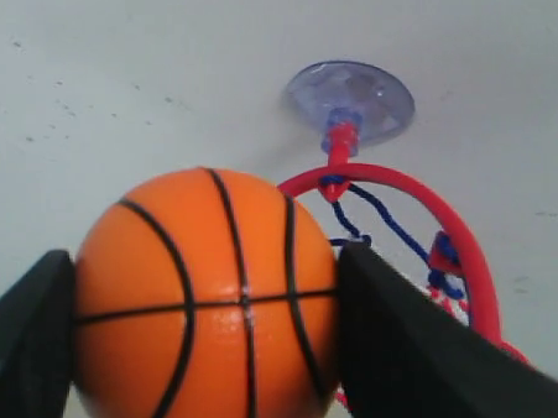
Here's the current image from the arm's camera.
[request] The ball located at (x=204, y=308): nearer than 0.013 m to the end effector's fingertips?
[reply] nope
